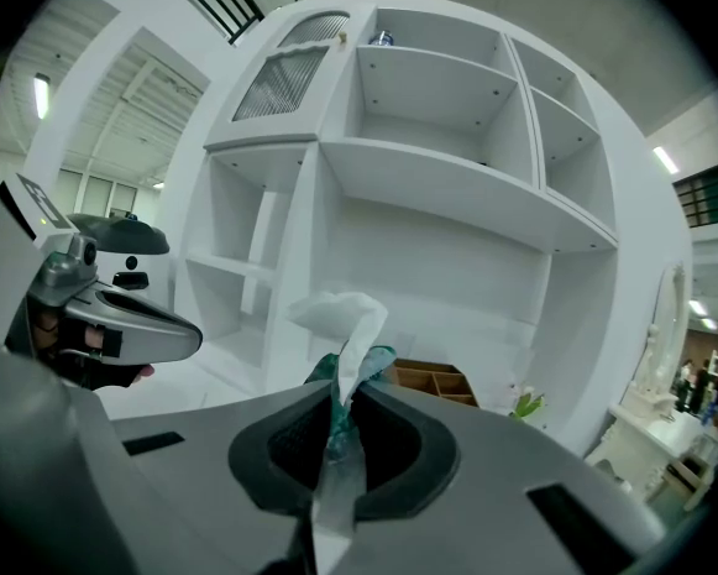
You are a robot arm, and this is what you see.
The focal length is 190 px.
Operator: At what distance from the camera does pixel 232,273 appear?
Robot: Somewhere near 48.7 centimetres.
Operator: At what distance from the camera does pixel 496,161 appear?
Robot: Somewhere near 36.3 centimetres.
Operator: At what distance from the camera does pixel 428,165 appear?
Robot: Somewhere near 27.8 centimetres.
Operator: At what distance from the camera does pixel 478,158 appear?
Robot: Somewhere near 44.9 centimetres.
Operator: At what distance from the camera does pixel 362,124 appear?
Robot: Somewhere near 48.0 centimetres.
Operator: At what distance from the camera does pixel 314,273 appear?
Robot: Somewhere near 41.9 centimetres.
